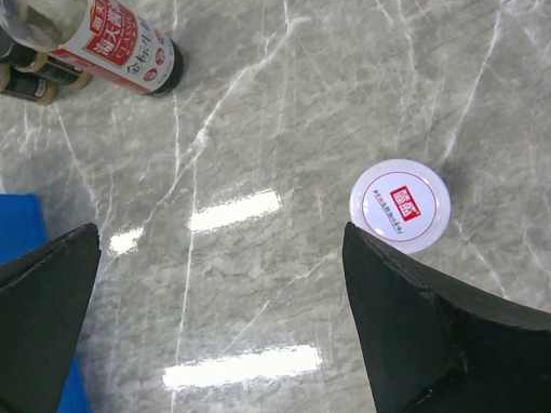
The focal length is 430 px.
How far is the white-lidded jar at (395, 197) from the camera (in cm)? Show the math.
Physical size: about 6.0 cm
Edge pixels: (360, 177), (446, 227)
Size in the image = sqrt((446 - 360)^2 + (227 - 177)^2) = 99 px
Distance from the camera = focal length * physical size / size in the image = 430 * 6.0 / 99 = 26.1 cm
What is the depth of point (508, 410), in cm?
6.3
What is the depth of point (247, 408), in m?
0.40
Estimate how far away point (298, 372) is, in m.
0.38
